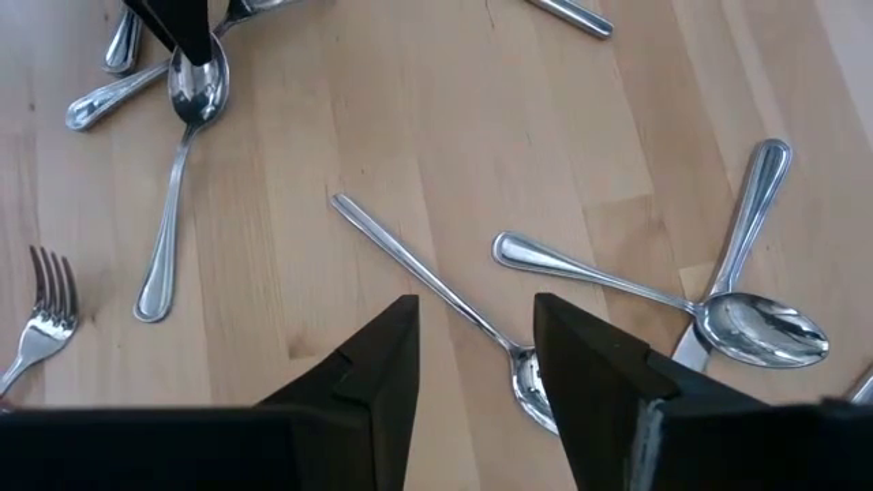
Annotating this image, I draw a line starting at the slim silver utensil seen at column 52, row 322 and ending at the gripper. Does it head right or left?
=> right
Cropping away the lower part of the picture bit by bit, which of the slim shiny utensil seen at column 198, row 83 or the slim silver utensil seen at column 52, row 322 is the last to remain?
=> the slim shiny utensil
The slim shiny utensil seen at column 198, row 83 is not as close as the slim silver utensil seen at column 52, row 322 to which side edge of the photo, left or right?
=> left
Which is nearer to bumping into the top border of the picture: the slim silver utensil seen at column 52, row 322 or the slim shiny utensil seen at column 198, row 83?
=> the slim shiny utensil
